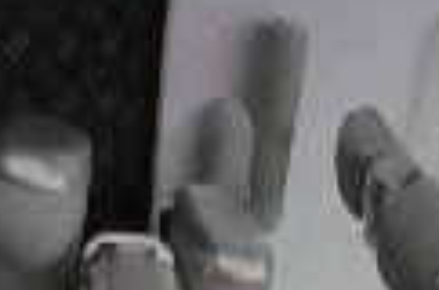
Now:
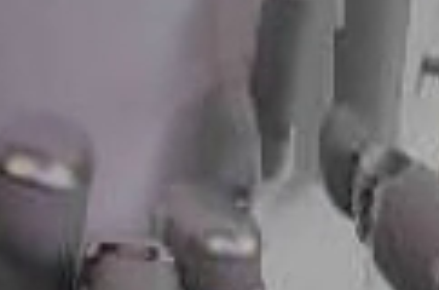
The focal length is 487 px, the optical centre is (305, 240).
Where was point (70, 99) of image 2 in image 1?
[353, 40]
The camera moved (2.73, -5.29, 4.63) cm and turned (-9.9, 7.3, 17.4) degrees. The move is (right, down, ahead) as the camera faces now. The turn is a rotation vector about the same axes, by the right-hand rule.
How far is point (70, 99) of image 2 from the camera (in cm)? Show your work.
Same point in image 1: (353, 40)
Lens distortion: too large to triangulate
Estimated depth ~ 9.6 cm
